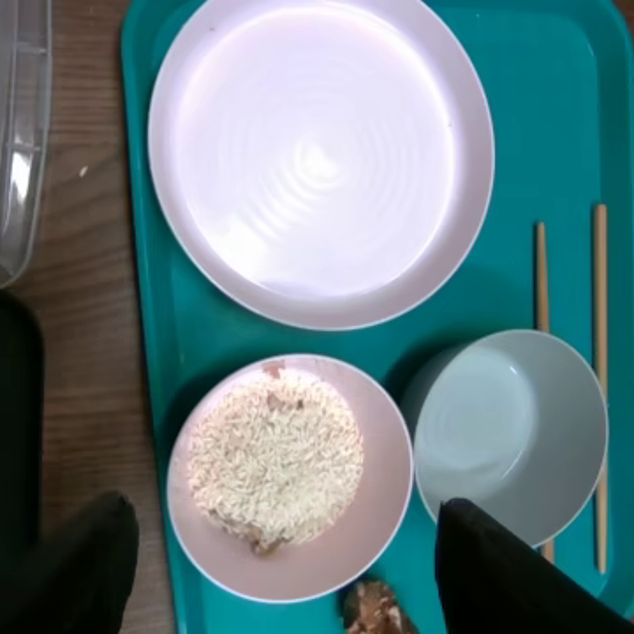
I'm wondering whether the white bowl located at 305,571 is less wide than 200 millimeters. yep
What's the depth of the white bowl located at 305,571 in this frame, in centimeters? 29.0 centimeters
